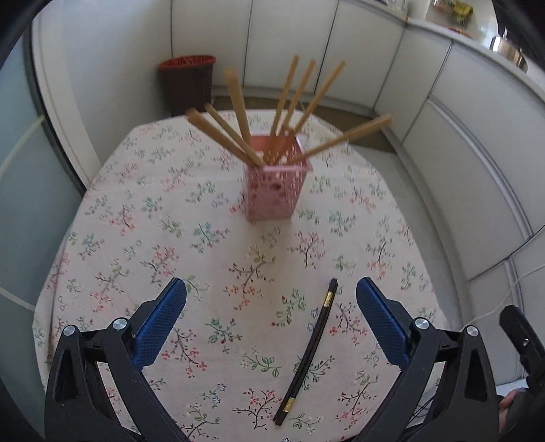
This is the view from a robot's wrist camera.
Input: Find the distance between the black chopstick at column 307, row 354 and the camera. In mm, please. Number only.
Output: 210
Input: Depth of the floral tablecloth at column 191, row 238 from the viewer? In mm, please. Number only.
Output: 275
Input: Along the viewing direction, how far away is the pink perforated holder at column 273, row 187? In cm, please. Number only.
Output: 24.9
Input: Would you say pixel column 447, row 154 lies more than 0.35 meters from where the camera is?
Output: Yes
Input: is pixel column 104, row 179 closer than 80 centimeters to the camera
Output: Yes
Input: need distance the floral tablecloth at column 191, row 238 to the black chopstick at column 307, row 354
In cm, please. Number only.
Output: 21.3
